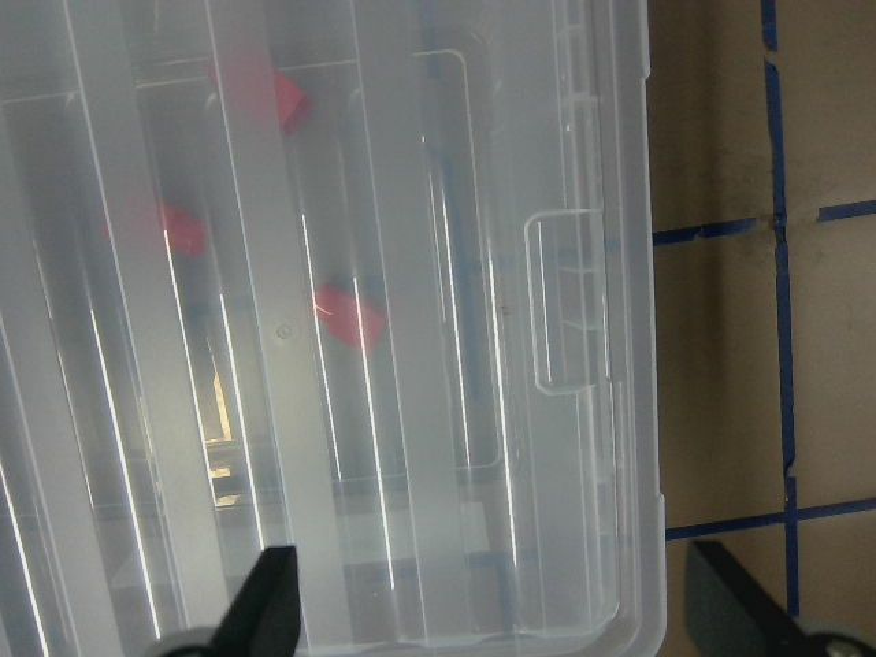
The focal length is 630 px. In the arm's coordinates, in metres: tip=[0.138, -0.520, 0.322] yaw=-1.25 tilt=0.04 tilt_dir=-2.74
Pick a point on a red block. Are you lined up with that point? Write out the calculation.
Red block: at (338, 311)
Going straight down, the gripper lands at: (456, 347)
Offset right in the image ~ -0.075 m
Offset up in the image ~ 0.039 m
Image right, in the arm's axes = (cos(yaw), sin(yaw)) = (cos(-1.25), sin(-1.25)) = (0.315, -0.949)
Image up, in the arm's axes = (-sin(yaw), cos(yaw)) = (0.949, 0.315)
Move = offset right * image right + offset up * image up = -0.075 * (0.315, -0.949) + 0.039 * (0.949, 0.315) = (0.013, 0.083) m
New position = tip + move = (0.138, -0.520) + (0.013, 0.083) = (0.151, -0.437) m
Length of the move = sqrt(0.013**2 + 0.083**2) = 0.084 m
Lined up (within 0.02 m)? 0.084 >= 0.02, so no
